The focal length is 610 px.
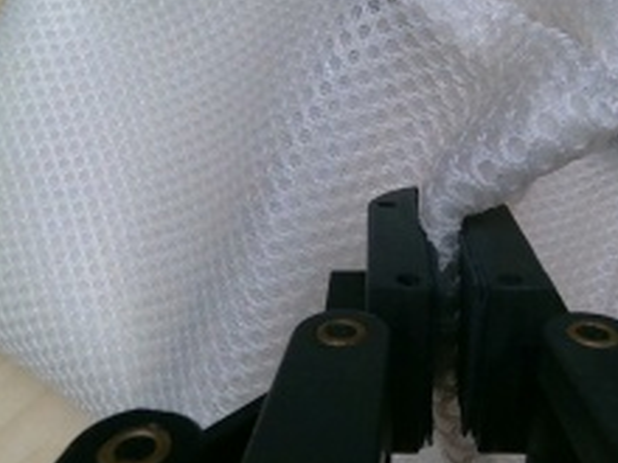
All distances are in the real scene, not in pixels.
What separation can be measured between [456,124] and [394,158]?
1.7cm

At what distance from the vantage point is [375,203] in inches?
4.20

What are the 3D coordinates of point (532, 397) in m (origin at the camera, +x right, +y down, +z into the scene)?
(0.030, 0.022, 0.078)

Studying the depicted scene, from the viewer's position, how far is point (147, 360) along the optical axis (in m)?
0.175

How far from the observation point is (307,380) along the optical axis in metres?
0.067

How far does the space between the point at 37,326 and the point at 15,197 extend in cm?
3.9

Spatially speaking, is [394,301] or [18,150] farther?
[18,150]

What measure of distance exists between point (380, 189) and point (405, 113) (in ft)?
0.058

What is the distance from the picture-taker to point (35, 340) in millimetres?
186

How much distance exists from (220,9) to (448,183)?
10.2 centimetres

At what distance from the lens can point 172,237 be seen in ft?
0.582

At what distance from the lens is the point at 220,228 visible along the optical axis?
16.5 cm

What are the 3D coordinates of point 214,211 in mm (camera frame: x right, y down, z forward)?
(-25, -5, 169)

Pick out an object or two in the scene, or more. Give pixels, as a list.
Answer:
- white mesh cloth (257, 116)

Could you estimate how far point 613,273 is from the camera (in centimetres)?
16.1

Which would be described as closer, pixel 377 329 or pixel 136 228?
pixel 377 329

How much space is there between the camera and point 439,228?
3.87 inches
